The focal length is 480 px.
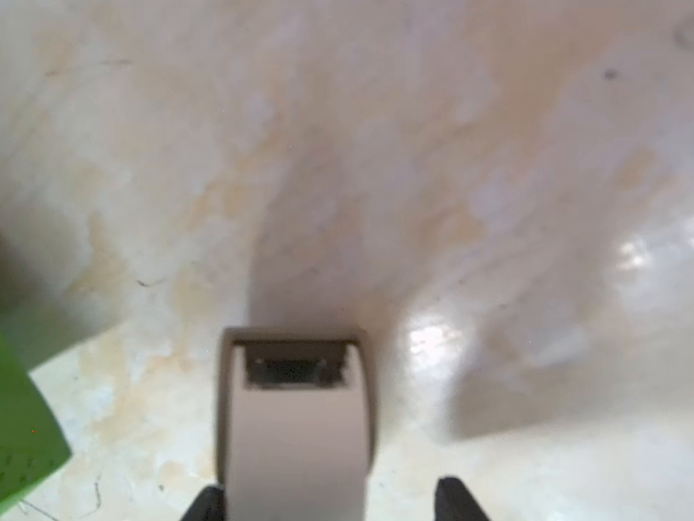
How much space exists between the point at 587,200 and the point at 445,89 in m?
0.029

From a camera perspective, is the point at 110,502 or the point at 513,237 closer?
the point at 513,237

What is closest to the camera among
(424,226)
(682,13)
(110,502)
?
(682,13)

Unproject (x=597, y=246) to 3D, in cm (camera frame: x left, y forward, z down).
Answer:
(-4.2, 8.3, -0.2)

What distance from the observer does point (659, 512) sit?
101 millimetres

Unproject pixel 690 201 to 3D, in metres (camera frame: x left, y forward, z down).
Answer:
(-0.053, 0.076, -0.009)

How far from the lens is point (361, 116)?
0.084 m

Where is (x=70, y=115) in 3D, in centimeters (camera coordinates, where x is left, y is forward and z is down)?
(6.0, 10.1, -2.9)

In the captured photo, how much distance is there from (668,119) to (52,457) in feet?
0.443

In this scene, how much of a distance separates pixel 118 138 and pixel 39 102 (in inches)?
0.80

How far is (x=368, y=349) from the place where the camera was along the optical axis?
10.4cm

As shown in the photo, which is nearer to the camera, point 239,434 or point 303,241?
point 239,434

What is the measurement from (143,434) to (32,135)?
0.081m

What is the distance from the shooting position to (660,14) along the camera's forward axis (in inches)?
2.64

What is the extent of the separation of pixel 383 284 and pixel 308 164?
2.7 centimetres

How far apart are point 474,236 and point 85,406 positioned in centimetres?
12.2

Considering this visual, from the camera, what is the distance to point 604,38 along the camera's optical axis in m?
0.070

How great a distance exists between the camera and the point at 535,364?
0.311 ft

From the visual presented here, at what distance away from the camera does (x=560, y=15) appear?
2.76 inches

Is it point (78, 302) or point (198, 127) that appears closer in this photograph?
point (198, 127)

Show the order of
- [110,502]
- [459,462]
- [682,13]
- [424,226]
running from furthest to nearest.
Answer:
[110,502] → [459,462] → [424,226] → [682,13]

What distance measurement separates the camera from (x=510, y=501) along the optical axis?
0.365 ft

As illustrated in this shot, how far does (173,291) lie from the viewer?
113mm
